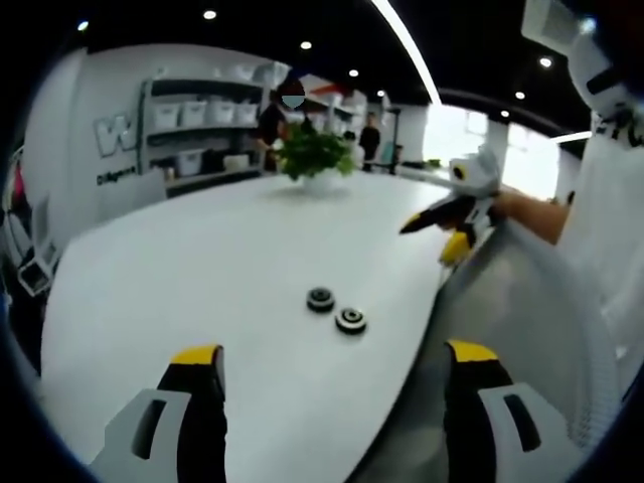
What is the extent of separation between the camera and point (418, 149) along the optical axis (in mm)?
4313

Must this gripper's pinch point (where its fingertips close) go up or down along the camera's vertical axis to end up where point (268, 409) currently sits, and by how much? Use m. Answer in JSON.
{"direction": "down", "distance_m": 0.108}

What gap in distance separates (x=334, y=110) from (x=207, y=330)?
163.54 inches

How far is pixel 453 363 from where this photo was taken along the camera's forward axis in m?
0.08

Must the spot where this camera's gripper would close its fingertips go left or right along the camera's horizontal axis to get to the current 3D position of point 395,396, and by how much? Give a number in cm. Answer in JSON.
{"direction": "right", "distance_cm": 7.1}

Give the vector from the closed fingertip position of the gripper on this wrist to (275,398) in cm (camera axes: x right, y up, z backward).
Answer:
(-6.1, -10.2, -6.4)

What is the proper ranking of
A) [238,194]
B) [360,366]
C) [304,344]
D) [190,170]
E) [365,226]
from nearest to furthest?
[360,366] → [304,344] → [365,226] → [238,194] → [190,170]

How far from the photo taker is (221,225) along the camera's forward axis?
22.79 inches

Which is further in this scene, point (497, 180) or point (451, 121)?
point (451, 121)

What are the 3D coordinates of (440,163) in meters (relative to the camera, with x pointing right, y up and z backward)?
(2.175, 1.634, -3.566)

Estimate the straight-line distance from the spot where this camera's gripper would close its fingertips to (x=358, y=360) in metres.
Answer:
0.15

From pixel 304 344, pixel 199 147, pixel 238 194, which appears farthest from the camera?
pixel 199 147

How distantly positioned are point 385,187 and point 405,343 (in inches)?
46.08

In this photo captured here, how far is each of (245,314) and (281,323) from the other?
58 millimetres

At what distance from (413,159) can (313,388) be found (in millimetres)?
5132

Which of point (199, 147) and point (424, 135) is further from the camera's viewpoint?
point (424, 135)

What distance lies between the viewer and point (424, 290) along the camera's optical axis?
0.37 metres

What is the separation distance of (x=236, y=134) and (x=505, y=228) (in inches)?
123.11

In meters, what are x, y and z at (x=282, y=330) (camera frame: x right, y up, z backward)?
(-0.064, -0.114, -0.270)

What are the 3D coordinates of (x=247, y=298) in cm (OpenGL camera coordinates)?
(-13.2, -8.3, -32.1)

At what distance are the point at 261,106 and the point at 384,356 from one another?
2.80 meters

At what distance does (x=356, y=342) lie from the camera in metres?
0.26

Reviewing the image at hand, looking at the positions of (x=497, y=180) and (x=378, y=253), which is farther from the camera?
(x=378, y=253)

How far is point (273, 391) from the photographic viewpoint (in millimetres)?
187

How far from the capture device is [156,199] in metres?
0.90

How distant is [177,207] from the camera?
2.425 ft

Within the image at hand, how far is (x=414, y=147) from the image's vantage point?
4346 millimetres
